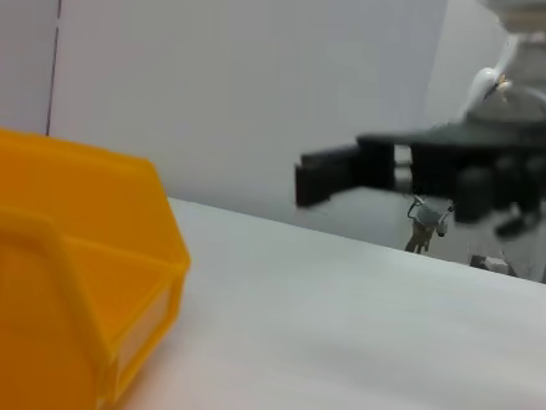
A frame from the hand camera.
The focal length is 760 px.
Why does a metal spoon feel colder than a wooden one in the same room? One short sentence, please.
Metal conducts heat away from your hand faster than wood does.

What's the range from the camera to point [196, 107]? Roughly is fine. Tell me briefly.
Around 0.84 m.

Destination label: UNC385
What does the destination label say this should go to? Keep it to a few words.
UNC385

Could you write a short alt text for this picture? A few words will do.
Black gripper and yellow-orange bin at white table

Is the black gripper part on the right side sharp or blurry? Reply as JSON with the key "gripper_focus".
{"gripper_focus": "blurry"}

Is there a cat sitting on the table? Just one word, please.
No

whats closer to the camera point [347, 381] or the point at [33, 282]
Tell me briefly.
It looks like the point at [33, 282] is nearer.

